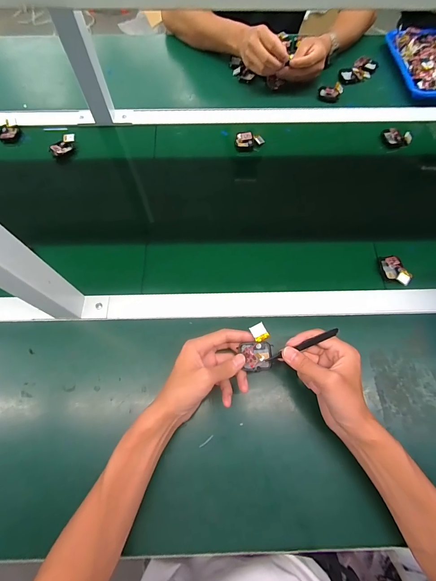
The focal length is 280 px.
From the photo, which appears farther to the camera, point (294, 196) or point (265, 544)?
point (294, 196)

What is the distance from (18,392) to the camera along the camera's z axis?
1.335ft

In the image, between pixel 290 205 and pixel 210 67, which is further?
pixel 290 205

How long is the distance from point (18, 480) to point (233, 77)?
33.97 inches

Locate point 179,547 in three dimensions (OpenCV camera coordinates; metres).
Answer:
(-0.045, 0.303, 0.335)

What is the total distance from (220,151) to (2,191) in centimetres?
47.3

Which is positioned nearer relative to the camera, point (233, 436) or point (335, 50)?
point (233, 436)

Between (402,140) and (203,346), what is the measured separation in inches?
23.91

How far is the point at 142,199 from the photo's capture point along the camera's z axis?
833 millimetres

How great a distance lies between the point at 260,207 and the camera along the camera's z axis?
1267 mm

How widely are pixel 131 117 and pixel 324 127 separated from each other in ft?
1.366

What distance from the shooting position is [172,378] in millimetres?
344

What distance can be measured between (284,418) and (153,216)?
2.508 feet

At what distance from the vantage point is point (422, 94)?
63.2 centimetres

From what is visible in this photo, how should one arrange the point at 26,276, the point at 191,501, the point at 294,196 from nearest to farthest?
the point at 26,276
the point at 191,501
the point at 294,196

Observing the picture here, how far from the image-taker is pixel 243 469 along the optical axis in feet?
1.235

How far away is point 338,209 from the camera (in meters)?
1.293

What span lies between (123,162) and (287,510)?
0.772 meters

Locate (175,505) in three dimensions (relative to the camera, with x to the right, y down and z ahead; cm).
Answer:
(-5.3, 26.8, 35.4)

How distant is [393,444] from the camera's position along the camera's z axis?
0.328 metres

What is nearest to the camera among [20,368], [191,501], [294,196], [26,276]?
[26,276]

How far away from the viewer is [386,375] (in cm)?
42.3

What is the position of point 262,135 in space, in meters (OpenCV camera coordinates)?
(0.093, -0.324, 0.591)
